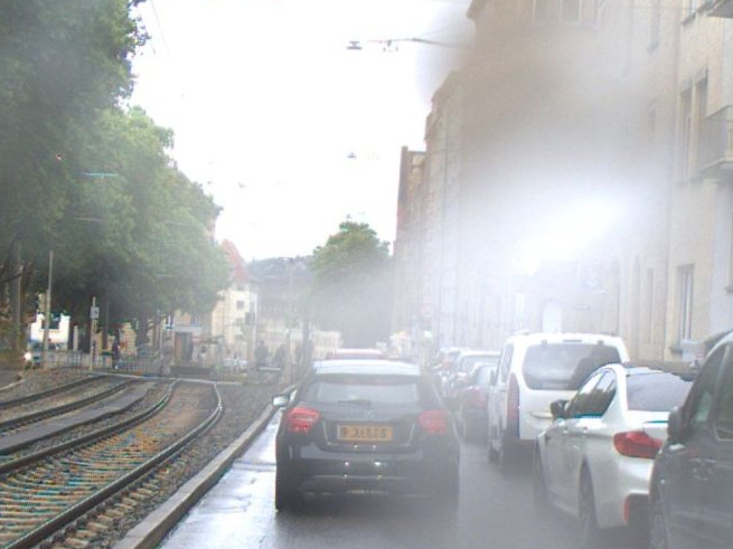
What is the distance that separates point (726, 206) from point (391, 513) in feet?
57.4

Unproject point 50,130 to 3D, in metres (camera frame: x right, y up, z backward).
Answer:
(-10.39, 4.52, -59.88)

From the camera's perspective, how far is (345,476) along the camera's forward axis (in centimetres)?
1636

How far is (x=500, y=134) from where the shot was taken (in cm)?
7638

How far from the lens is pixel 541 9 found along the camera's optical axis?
65.8 m

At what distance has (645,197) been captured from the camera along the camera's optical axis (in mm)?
41462

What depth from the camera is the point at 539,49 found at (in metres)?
63.4

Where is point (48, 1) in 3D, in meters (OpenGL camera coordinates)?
(-9.92, 8.11, -56.81)

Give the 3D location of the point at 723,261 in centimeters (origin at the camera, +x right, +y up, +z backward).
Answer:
(652, 23, -3298)

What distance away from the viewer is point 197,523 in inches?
621

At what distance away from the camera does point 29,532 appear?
15.0m

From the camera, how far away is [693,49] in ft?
121

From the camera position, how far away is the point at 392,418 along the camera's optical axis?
54.2 ft

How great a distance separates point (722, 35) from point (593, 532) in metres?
22.1
